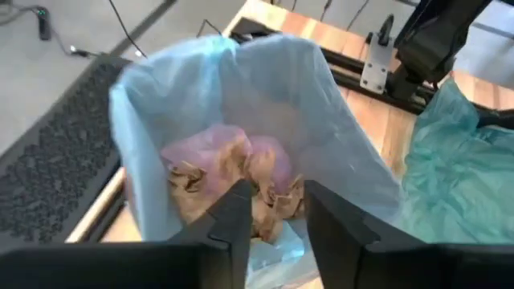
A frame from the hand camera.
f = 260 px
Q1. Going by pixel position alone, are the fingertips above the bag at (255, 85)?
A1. no

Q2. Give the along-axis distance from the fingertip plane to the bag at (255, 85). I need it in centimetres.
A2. 17.9

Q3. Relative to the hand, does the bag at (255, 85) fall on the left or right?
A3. left

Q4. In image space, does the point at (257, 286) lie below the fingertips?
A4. yes

